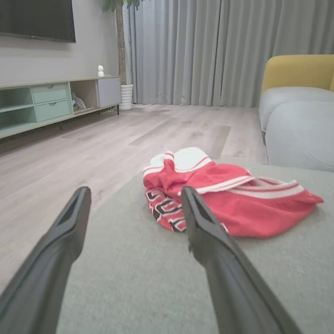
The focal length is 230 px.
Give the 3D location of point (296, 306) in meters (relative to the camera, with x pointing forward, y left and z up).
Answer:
(0.204, -0.113, -0.121)

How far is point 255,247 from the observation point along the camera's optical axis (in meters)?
0.26

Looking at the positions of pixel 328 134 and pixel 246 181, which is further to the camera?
pixel 328 134

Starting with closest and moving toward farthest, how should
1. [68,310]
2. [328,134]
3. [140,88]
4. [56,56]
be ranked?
[68,310]
[328,134]
[56,56]
[140,88]

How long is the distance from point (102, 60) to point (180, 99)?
140.1 cm

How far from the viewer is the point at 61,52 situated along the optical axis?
7.922ft

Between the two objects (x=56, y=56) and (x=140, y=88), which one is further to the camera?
(x=140, y=88)

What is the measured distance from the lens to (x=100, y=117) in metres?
2.92

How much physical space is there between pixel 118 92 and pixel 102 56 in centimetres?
60.3

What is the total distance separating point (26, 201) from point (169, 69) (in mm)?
3318

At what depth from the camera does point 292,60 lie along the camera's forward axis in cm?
258.1

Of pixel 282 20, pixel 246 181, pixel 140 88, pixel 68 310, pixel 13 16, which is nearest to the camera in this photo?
pixel 68 310

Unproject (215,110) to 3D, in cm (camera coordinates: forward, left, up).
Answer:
(336.3, -67.3, 80.3)

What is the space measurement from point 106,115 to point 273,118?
2194 millimetres

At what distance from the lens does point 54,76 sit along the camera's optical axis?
236.9 cm

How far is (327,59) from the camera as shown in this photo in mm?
2456

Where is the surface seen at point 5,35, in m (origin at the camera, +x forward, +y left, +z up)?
(1.724, 1.337, 1.101)

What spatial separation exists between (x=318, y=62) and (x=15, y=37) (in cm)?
289.7

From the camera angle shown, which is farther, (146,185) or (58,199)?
(58,199)

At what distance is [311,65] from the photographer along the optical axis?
8.216 feet

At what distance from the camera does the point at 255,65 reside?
11.240 ft

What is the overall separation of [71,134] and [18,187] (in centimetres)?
113.1

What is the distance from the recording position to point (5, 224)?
0.86 m
